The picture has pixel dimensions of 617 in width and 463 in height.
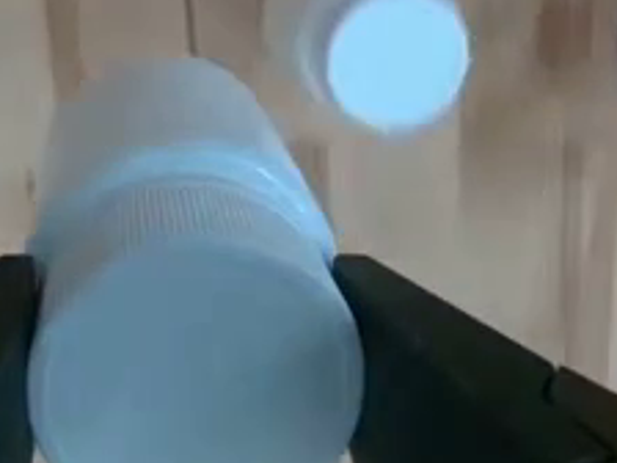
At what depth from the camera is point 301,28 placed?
0.241m

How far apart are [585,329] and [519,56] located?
10.5 cm

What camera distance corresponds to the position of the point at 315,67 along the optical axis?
0.759 feet

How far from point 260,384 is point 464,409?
0.079 ft

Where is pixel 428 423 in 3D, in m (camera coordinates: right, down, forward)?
(0.010, 0.017, 0.084)

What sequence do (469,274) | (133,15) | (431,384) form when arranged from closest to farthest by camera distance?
(431,384) → (133,15) → (469,274)

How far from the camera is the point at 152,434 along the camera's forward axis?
9.3 centimetres

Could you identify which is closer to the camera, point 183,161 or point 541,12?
point 183,161

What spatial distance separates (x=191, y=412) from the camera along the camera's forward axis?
94mm

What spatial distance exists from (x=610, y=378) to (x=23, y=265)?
0.300 metres

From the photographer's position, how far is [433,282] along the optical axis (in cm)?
32.9

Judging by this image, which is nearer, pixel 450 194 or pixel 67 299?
pixel 67 299

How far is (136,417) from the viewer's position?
0.092 meters

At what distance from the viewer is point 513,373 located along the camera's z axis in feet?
0.264

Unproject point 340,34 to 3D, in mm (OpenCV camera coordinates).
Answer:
(7, -47, 218)

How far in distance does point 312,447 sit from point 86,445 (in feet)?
0.077

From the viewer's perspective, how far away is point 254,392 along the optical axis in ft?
0.309

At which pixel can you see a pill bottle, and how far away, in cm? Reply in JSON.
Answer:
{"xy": [191, 332], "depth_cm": 9.1}
